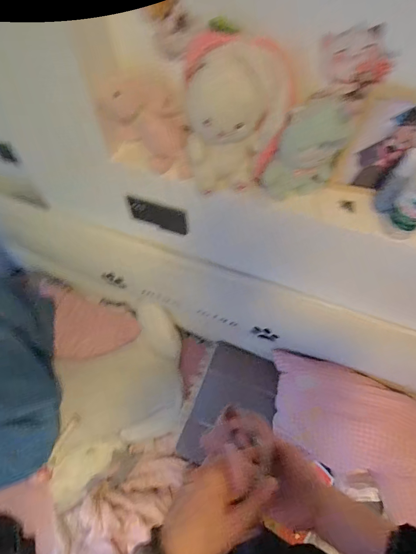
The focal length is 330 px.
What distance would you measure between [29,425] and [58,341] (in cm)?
31.7

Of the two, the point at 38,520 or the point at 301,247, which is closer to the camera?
the point at 301,247

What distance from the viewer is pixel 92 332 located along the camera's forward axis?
4.201 feet

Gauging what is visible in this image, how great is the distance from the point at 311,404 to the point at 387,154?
75.3 cm

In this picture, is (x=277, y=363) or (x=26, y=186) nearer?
(x=277, y=363)

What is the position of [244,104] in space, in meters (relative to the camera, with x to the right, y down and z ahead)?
(0.064, -0.302, 0.568)

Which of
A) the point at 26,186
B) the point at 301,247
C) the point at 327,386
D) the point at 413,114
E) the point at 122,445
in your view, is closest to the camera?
the point at 413,114

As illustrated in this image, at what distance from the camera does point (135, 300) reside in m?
1.237

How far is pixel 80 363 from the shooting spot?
3.920ft

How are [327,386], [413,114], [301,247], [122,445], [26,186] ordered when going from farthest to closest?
[26,186], [122,445], [327,386], [301,247], [413,114]

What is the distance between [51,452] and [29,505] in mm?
160

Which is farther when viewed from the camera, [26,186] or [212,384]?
[26,186]

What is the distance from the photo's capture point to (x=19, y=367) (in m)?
1.063

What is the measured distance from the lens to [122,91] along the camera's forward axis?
709mm

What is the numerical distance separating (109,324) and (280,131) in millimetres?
978

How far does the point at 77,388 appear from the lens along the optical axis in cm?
113.7

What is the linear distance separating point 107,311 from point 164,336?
260mm

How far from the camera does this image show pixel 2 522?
3.368 feet

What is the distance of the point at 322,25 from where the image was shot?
69.0cm

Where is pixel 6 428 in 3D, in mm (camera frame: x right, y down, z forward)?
(-638, 478, 1029)

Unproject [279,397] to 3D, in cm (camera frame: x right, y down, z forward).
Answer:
(23.6, 40.1, 107.7)

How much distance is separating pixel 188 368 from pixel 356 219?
0.841 m

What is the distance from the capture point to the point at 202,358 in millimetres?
1277
